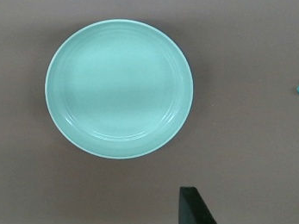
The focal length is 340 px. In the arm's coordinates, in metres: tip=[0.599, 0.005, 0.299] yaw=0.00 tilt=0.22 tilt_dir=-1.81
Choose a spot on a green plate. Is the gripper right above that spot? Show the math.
Green plate: pixel (119, 89)
Spot straight below the gripper: (105, 48)
Offset right in the picture ≈ 0.018 m
Offset up in the picture ≈ -0.058 m
Picture right, in the arm's axes = (cos(yaw), sin(yaw)) = (cos(0.00), sin(0.00)) = (1.000, 0.000)
Picture up, in the arm's axes = (-sin(yaw), cos(yaw)) = (0.000, 1.000)
Move = offset right · picture right + offset up · picture up = 0.018 · (1.000, 0.000) + (-0.058) · (0.000, 1.000) = (0.018, -0.058) m
New position = tip + move = (0.599, 0.005) + (0.018, -0.058) = (0.617, -0.053) m
Distance to move = √(0.018² + (-0.058)²) = 0.061 m
Lined up (within 0.02 m)? 0.061 ≥ 0.02, so no
